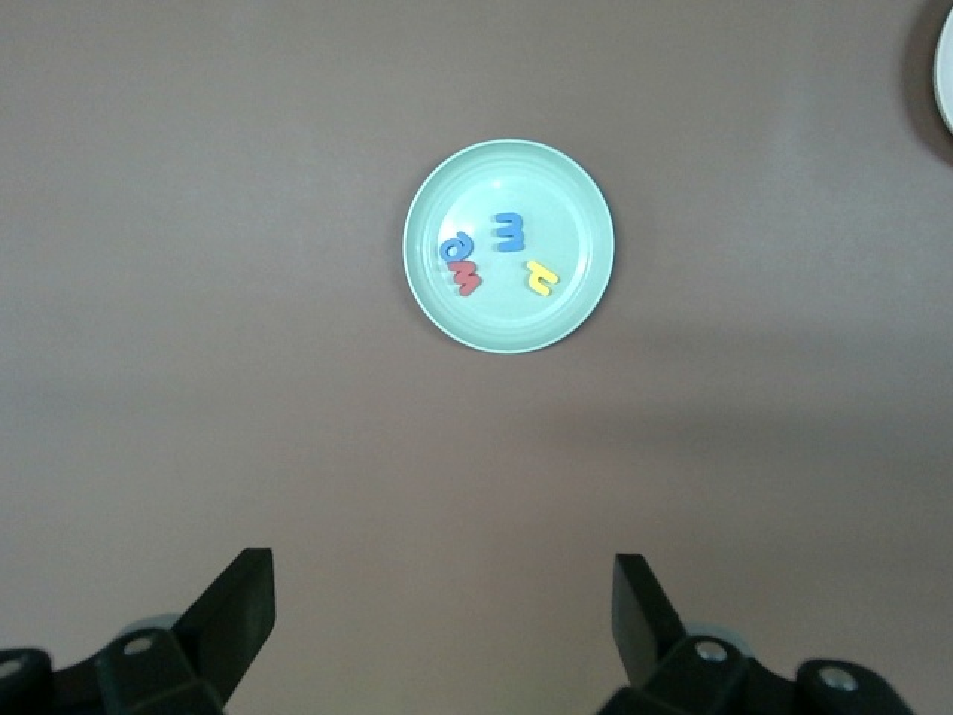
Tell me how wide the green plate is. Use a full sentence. Measured across, the green plate comes to 0.200 m.
